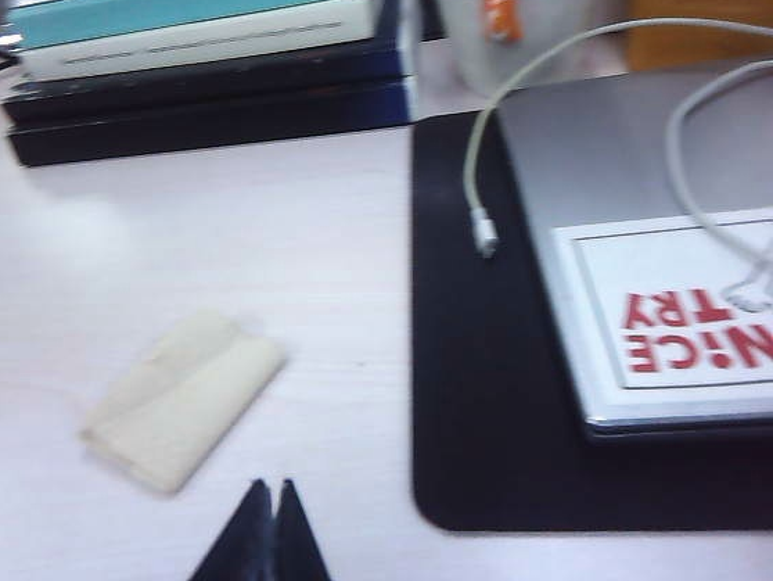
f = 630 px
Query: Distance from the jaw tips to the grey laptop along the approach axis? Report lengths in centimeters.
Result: 11.7 cm
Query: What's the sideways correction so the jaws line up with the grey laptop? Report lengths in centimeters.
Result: right 12.2 cm
